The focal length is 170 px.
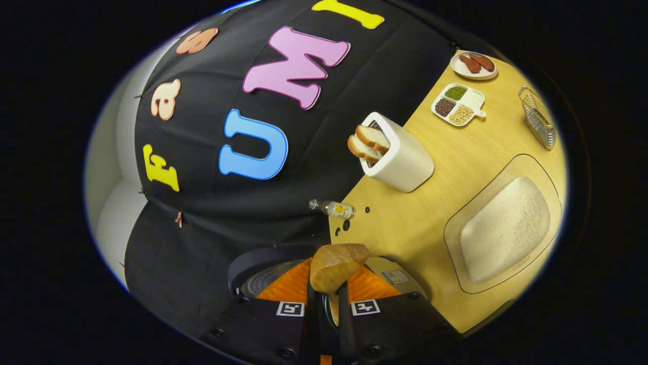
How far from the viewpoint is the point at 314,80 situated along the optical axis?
0.459m

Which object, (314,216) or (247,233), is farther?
(247,233)

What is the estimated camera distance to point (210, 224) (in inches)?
38.80

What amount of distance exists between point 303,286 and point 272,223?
0.967 metres

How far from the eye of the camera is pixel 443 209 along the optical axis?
1.014 feet

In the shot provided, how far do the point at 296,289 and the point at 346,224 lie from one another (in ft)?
2.144

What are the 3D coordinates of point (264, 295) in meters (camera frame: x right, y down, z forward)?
(-0.036, 0.073, 0.070)

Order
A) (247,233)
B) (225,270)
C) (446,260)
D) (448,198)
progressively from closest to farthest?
(446,260)
(448,198)
(225,270)
(247,233)

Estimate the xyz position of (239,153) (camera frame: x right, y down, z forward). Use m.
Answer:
(-0.369, -0.160, 0.610)

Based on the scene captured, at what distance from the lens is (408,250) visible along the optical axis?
0.367 metres

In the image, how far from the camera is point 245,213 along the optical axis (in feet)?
2.877

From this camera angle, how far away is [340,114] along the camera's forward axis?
21.93 inches

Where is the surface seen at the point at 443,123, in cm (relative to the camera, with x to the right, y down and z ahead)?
(35.0, -21.1, 34.7)

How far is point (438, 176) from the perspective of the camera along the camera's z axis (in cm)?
35.0

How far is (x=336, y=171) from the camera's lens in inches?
28.31

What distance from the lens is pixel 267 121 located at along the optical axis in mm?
543

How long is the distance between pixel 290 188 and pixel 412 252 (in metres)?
0.596

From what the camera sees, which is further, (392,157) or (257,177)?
(257,177)

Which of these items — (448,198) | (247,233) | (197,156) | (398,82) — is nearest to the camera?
(448,198)

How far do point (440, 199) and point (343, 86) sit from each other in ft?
1.725

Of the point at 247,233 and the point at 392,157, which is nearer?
the point at 392,157

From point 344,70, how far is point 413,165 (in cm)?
45.8

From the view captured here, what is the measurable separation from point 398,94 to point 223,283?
5.032 feet
